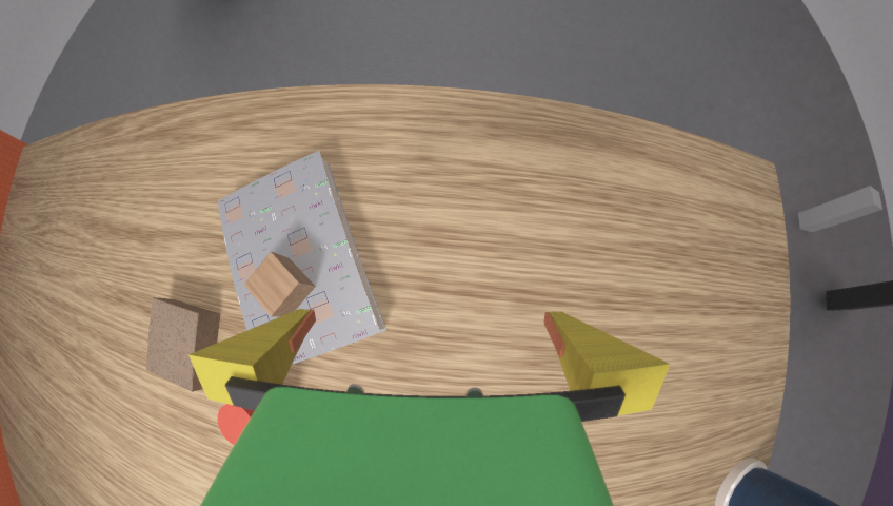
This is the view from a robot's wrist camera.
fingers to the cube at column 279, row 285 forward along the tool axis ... 8.3cm
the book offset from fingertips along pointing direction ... 13.5cm
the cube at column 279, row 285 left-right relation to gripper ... Left
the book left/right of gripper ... Left
